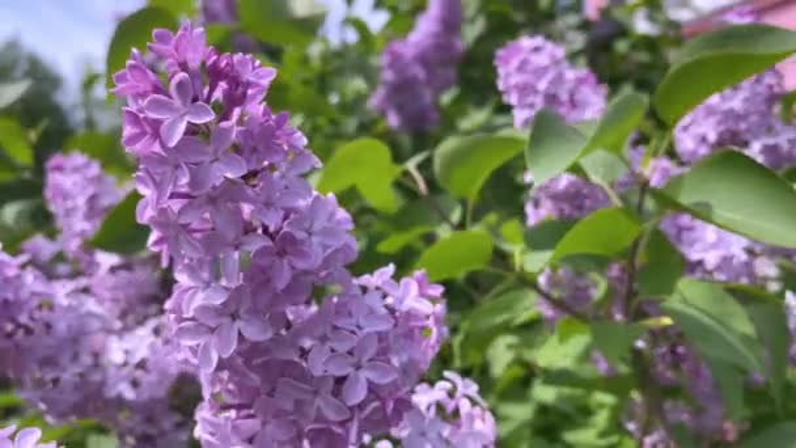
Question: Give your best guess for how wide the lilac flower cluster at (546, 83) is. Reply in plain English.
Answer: I'd put it at 65 mm.

